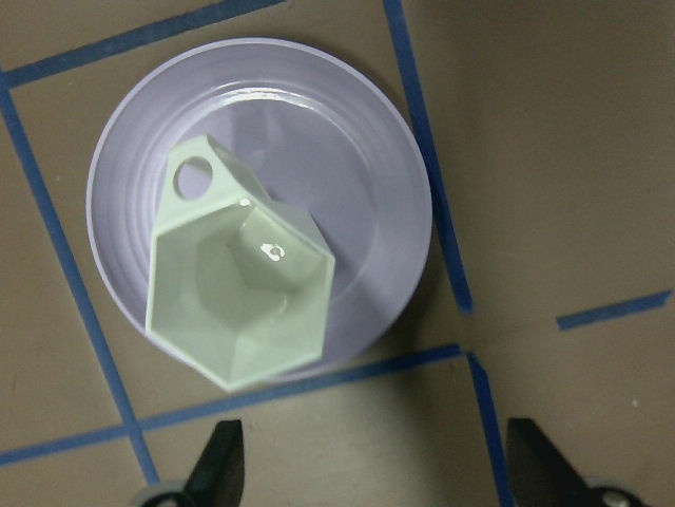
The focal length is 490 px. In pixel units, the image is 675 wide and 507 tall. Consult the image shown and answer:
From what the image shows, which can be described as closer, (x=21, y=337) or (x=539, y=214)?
(x=539, y=214)

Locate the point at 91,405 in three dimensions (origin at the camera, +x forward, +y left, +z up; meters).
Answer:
(0.343, 0.177, -0.107)

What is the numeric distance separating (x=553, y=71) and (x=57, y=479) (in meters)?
0.437

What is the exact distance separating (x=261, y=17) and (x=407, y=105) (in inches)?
4.01

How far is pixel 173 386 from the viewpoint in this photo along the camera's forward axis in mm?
338

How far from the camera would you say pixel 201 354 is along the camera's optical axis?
221mm

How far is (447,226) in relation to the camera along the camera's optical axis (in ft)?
1.021

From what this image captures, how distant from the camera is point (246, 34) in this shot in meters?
0.293

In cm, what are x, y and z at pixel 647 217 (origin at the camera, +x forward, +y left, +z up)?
(30.7, -19.3, 2.2)

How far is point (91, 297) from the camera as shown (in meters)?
0.328

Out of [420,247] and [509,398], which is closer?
[420,247]

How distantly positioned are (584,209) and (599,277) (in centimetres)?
4.6

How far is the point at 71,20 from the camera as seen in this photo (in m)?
0.294

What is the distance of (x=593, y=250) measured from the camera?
312 mm

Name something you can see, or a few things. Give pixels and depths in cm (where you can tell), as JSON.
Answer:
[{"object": "plate", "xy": [391, 181], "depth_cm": 29.8}, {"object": "cup", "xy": [236, 290]}]

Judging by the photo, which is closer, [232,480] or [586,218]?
[232,480]

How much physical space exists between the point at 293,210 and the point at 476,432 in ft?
0.649

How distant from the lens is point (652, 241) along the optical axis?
0.310 m
